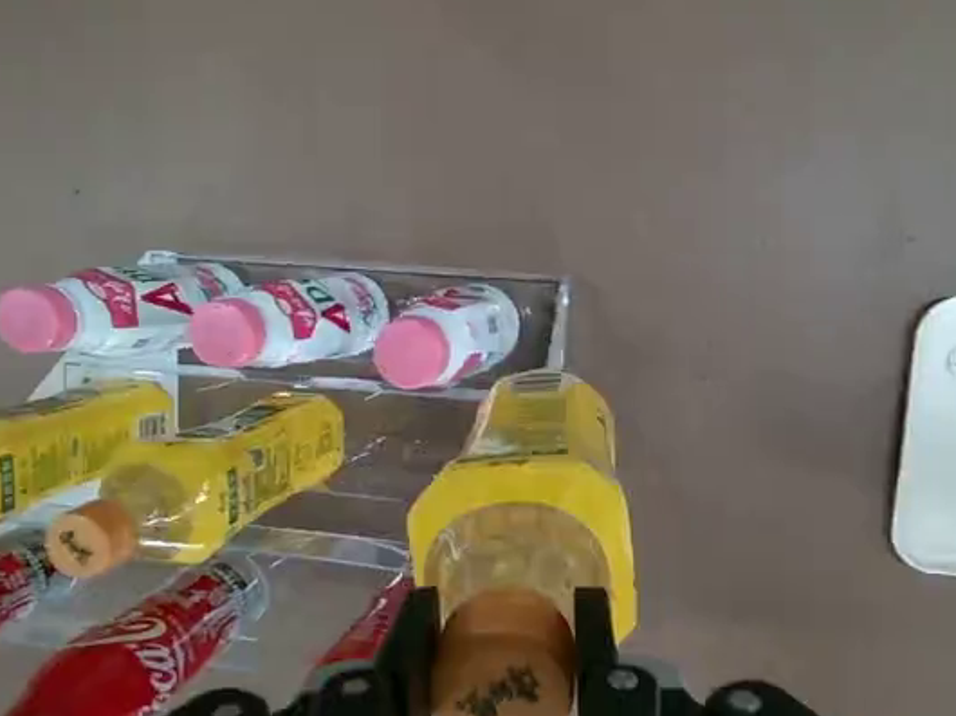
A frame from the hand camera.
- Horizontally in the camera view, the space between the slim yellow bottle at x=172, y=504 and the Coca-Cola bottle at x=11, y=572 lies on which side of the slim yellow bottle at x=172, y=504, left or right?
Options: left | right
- left
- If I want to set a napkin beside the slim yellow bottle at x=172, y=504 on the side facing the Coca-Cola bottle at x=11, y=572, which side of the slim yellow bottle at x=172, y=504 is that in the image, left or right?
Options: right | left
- left
